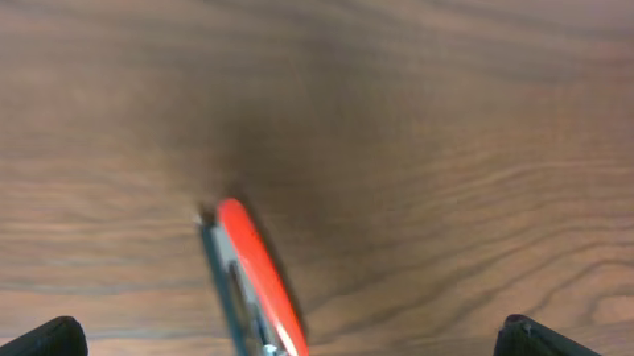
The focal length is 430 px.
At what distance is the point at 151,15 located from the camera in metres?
0.29

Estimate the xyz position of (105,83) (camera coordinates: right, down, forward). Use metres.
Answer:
(-0.136, -0.061, 0.267)

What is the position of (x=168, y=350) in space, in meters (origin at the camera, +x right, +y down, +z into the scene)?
(-0.086, 0.099, 0.237)

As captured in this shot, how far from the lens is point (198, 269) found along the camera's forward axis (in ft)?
0.83

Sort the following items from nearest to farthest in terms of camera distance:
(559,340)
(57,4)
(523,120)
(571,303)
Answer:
(559,340) < (57,4) < (571,303) < (523,120)

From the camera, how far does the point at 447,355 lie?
0.924 feet

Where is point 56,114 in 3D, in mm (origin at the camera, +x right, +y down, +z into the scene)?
(-162, -40, 254)

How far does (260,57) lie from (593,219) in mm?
280

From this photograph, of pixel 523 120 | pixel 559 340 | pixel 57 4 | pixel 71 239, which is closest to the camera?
pixel 559 340

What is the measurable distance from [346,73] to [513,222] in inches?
6.41

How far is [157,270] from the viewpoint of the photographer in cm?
24.7

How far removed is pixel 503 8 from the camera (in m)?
0.37

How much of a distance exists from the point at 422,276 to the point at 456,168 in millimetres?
85

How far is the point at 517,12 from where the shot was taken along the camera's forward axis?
0.38m

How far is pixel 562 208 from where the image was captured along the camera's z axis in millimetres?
337

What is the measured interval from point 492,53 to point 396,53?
0.08m

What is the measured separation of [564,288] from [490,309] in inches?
2.53

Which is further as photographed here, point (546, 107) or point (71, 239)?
point (546, 107)

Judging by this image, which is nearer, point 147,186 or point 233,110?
point 147,186

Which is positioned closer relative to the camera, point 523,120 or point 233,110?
point 233,110

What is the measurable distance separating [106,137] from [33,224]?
0.07 metres

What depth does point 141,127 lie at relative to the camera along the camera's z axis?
26.7 cm

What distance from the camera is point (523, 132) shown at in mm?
346
